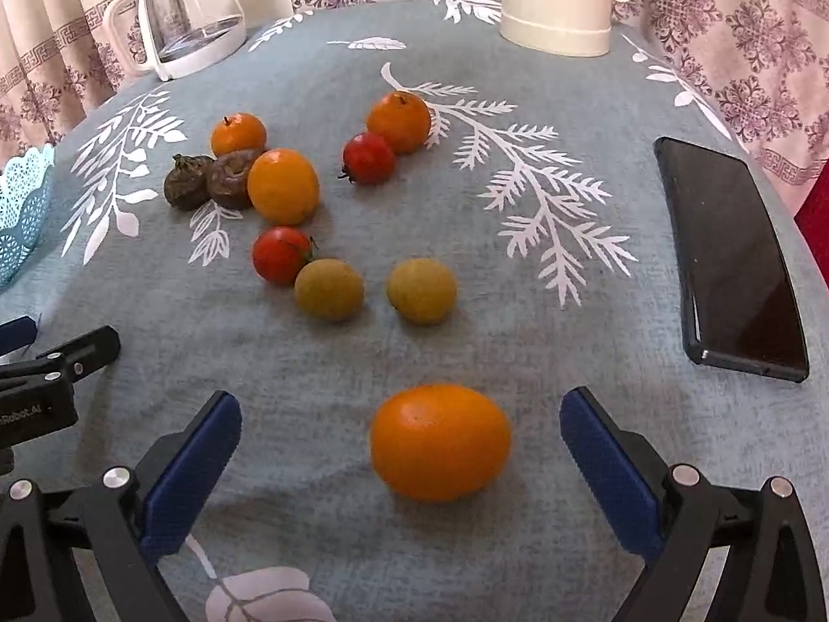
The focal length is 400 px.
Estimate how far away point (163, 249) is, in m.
0.210
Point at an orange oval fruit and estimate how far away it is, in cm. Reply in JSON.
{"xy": [440, 440], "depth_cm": 9.9}
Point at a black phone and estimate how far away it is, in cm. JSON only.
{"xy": [708, 204], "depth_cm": 17.0}
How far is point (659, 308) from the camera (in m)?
0.146
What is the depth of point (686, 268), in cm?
15.1
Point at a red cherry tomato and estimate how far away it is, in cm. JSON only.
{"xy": [282, 251], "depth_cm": 16.8}
